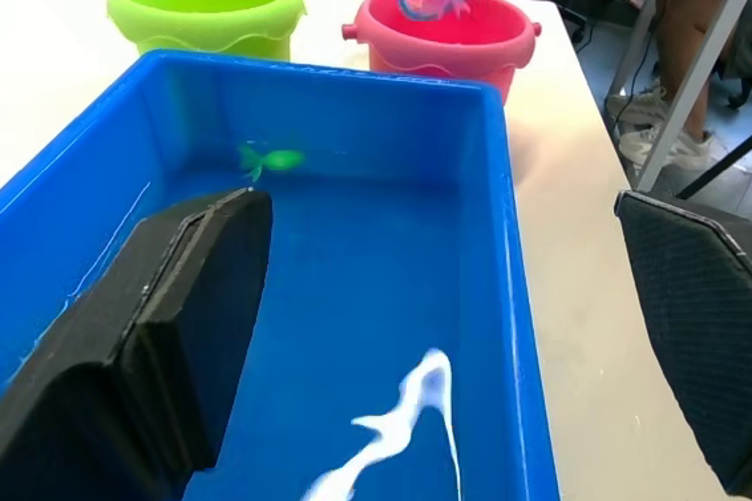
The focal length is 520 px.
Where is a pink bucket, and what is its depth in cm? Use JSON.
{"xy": [436, 53], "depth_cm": 29.1}
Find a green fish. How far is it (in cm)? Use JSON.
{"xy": [279, 160], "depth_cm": 30.4}
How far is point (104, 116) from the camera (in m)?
0.229
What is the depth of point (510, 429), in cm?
13.8
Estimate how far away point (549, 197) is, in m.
0.340
